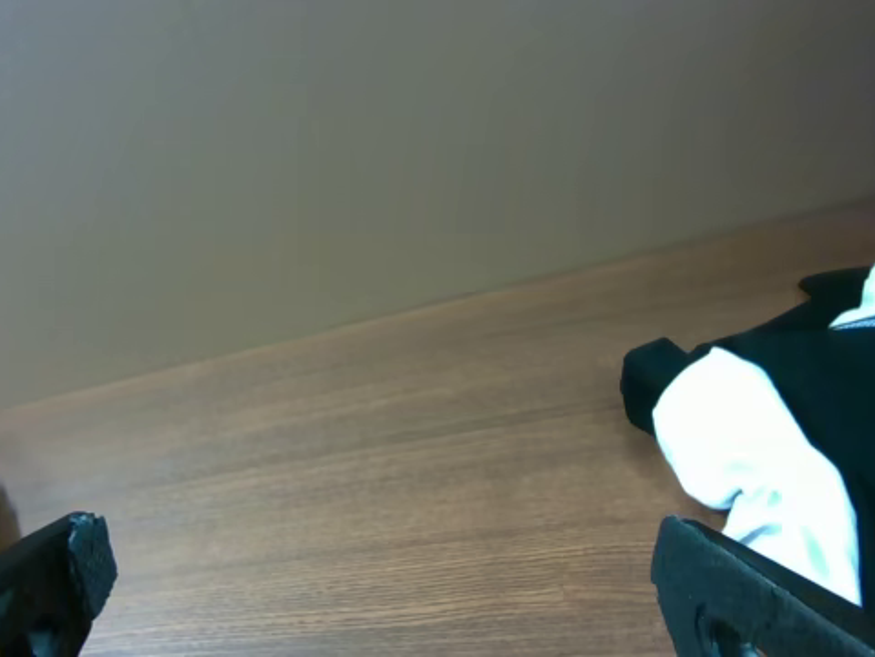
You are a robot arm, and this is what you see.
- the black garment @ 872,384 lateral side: right
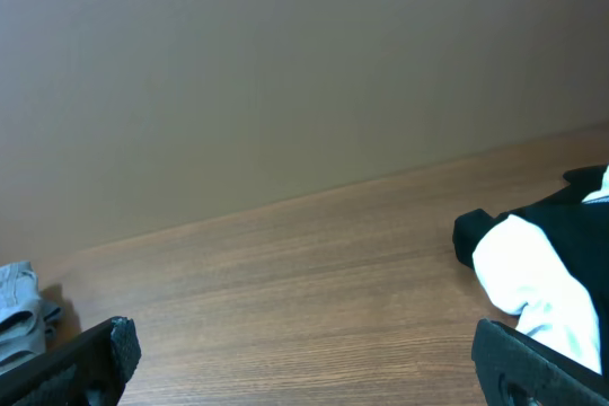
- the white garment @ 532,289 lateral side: right
